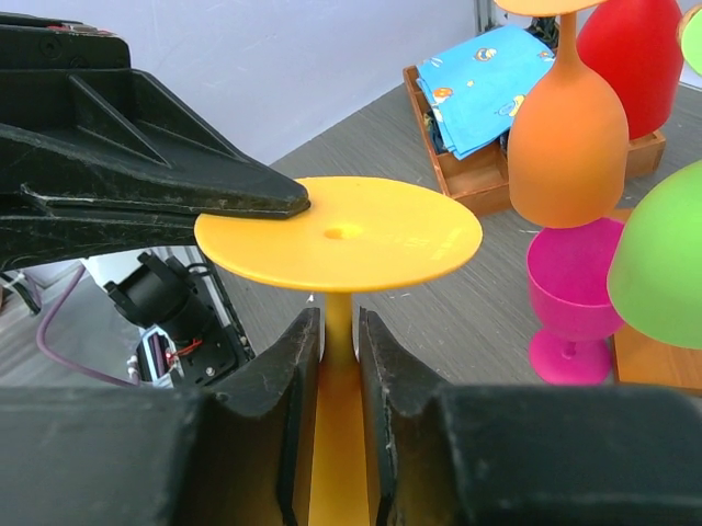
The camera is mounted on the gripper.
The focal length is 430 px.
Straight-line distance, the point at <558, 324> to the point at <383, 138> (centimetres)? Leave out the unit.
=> 49.6
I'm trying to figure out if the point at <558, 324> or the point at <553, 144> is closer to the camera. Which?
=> point at <553, 144>
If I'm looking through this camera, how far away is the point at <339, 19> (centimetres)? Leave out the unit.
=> 74.2
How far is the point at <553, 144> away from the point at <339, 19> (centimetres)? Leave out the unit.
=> 60.0
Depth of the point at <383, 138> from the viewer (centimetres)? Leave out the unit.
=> 73.7
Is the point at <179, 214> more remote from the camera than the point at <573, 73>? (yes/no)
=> No
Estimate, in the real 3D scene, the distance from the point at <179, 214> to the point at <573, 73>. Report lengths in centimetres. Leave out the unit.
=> 25.0
